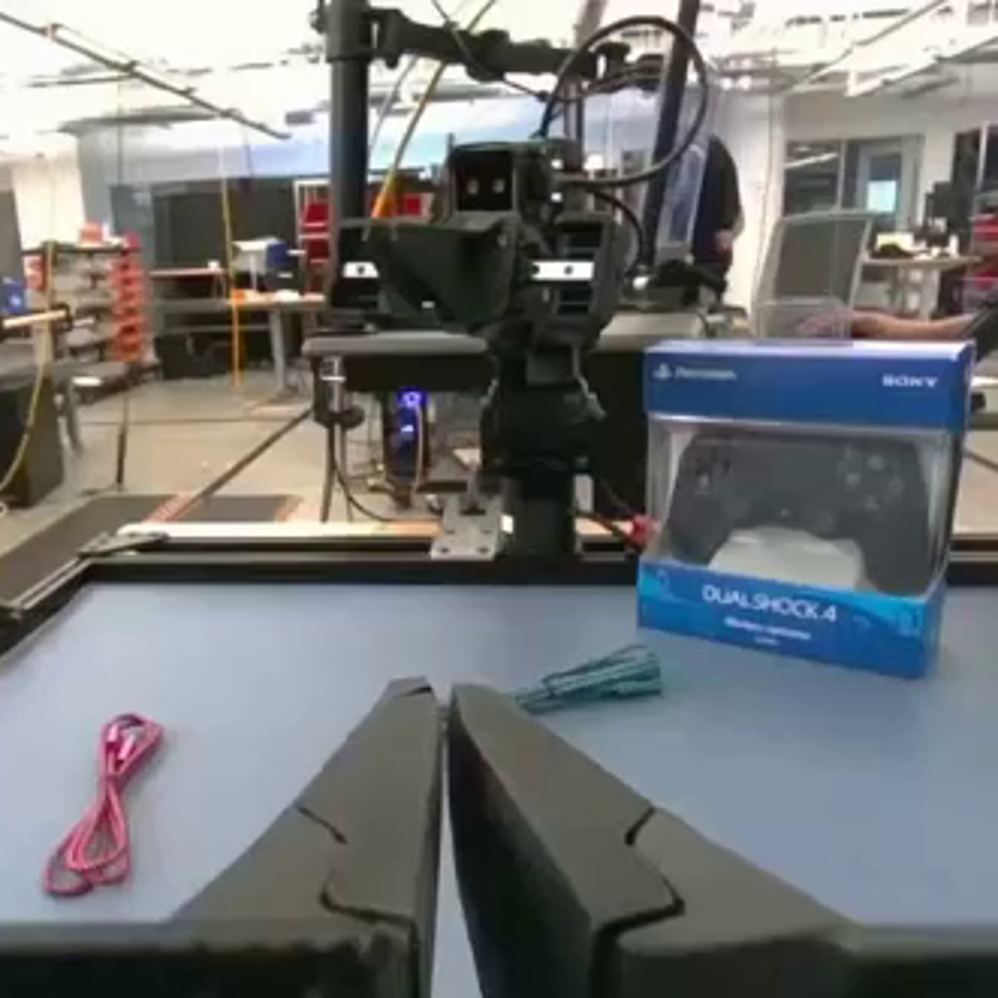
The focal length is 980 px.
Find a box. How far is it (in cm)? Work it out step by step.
Position in the image: (806, 432)
Endpoints: (800, 655), (810, 342)
Apparent size = sqrt((810 - 800)^2 + (655 - 342)^2) = 313 px
Real size ≈ 16.7 cm
Depth = focal length * real size / apparent size = 980 * 16.7 / 313 = 52.3 cm
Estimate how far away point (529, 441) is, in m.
0.666
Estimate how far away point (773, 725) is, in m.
0.470
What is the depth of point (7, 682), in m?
0.547
